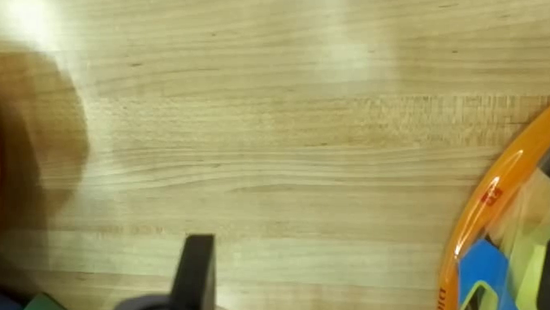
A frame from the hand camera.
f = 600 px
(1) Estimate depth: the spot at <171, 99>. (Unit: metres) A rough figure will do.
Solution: 0.32 metres
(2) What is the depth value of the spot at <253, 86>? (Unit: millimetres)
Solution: 315 millimetres
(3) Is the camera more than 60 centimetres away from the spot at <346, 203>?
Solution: no
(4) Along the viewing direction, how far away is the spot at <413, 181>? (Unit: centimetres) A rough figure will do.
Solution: 31 centimetres
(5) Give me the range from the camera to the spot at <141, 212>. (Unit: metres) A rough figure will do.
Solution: 0.34 metres
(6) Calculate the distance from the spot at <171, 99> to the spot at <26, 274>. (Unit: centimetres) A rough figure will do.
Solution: 15 centimetres
